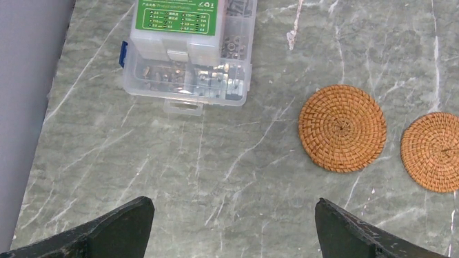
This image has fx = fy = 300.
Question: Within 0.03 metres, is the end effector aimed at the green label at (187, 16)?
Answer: no

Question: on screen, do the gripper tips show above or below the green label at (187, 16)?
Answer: below

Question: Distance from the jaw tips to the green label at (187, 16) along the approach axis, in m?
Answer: 0.207 metres

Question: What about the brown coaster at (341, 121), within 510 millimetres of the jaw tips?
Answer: yes

